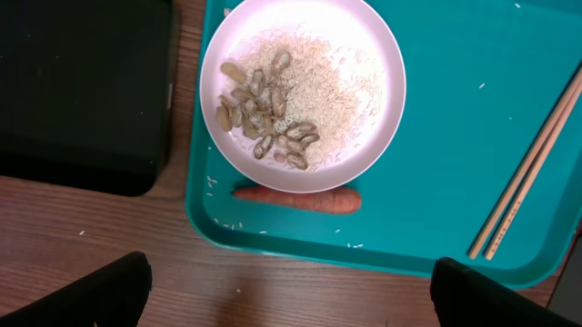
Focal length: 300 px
which way does the white bowl at (x=342, y=21) move in the image to get to the carrot, up or down? down
What horizontal direction in the frame should the carrot be shifted so that it lines up with the gripper? left
Is my hand over to the left of the white bowl at (x=342, y=21)? yes
